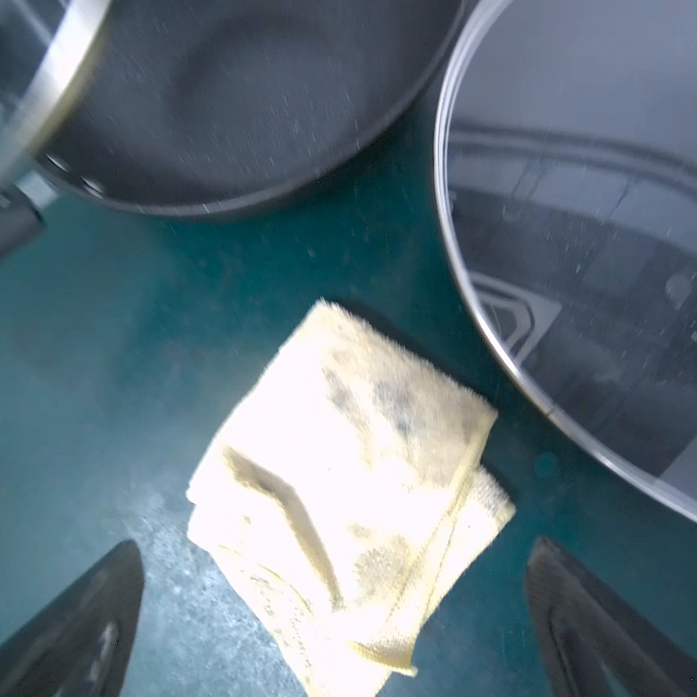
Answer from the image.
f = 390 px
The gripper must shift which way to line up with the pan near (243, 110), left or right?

left

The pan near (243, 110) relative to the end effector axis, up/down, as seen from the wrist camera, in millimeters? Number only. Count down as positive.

-103

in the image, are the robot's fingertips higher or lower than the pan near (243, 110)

lower

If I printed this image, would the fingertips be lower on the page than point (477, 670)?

no

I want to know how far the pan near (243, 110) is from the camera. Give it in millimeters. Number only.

301

